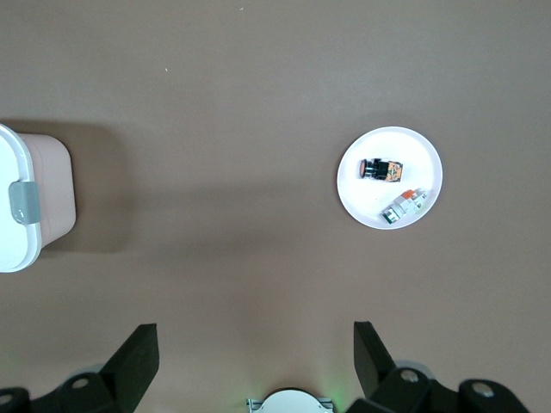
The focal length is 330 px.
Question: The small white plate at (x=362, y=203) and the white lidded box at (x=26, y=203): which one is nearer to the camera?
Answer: The white lidded box

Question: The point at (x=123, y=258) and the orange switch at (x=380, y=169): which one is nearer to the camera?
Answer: The orange switch at (x=380, y=169)

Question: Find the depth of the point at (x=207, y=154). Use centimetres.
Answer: 62.3cm

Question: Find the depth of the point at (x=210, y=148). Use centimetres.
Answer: 62.1cm

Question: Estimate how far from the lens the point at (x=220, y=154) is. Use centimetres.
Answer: 62.2cm

